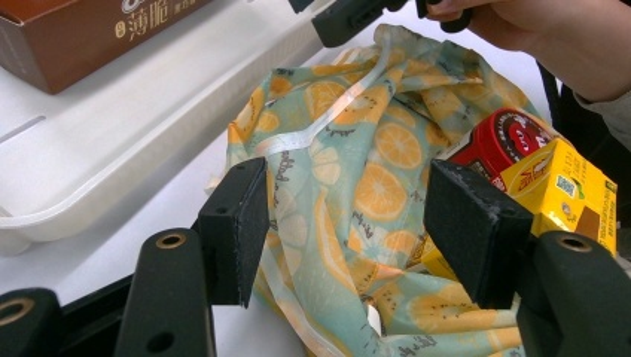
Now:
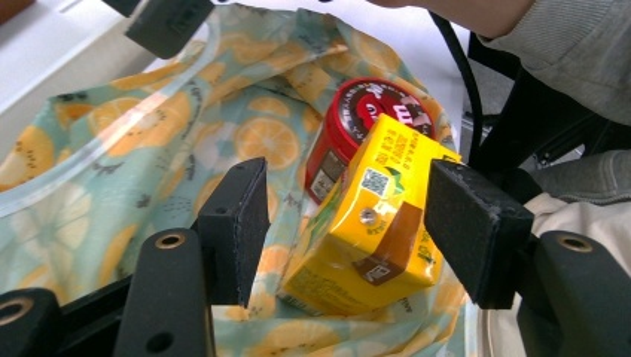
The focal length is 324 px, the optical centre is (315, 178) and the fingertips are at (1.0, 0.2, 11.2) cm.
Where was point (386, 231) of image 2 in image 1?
[577, 223]
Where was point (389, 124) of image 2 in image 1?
[566, 147]
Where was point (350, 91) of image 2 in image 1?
[502, 117]
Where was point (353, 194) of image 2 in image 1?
[552, 190]
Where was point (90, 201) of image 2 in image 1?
[334, 152]
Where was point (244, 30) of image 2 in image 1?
[404, 48]
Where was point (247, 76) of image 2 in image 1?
[404, 85]
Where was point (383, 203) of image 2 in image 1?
[573, 202]
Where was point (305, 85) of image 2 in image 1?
[437, 104]
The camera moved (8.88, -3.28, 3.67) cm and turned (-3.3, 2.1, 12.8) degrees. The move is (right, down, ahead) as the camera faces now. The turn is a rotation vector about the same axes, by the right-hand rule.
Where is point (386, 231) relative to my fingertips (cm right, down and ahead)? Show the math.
In image 1: (577, 223)
Lens distortion: small
Without the rotation = (577, 223) rotated by (3.3, -2.1, -12.8) degrees = (559, 147)
Disparity in x = 559 − 386 = 173 px
Pixels from centre = 559 − 315 = 244 px
Depth = (focal length × move right − pixels from centre × move ahead) ÷ disparity = (324 × 8.88 − 244 × 3.67) ÷ 173 = (2877.12 − 895.48) ÷ 173 = 1981.64 ÷ 173 = 11.5 cm
Right of the camera = (x − centre x) × depth ÷ focal length = (386 − 315) × 11.5 ÷ 324 = 2.5 cm
Down from the camera = (y − centre y) × depth ÷ focal length = (231 − 178) × 11.5 ÷ 324 = 1.9 cm
From the fingertips = (right, down, depth) − fingertips = (2.5, 1.9, 11.5) − (1.0, 0.2, 11.2) = (1.5, 1.7, 0.3) cm
Would the fingertips close on that exact spot? maybe
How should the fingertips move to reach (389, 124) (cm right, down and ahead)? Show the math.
In image 1: (566, 147)
Lens distortion: small
Without the rotation = (566, 147) rotated by (3.3, -2.1, -12.8) degrees = (536, 76)
Disparity in x = 536 − 389 = 147 px
Pixels from centre = 536 − 315 = 221 px
Depth = (focal length × move right − pixels from centre × move ahead) ÷ disparity = (324 × 8.88 − 221 × 3.67) ÷ 147 = (2877.12 − 811.07) ÷ 147 = 2066.05 ÷ 147 = 14.1 cm
Right of the camera = (x − centre x) × depth ÷ focal length = (389 − 315) × 14.1 ÷ 324 = 3.2 cm
Down from the camera = (y − centre y) × depth ÷ focal length = (124 − 178) × 14.1 ÷ 324 = -2.4 cm
From the fingertips = (right, down, depth) − fingertips = (3.2, -2.4, 14.1) − (1.0, 0.2, 11.2) = (2.2, -2.6, 2.9) cm
Would the fingertips close on that exact spot? no
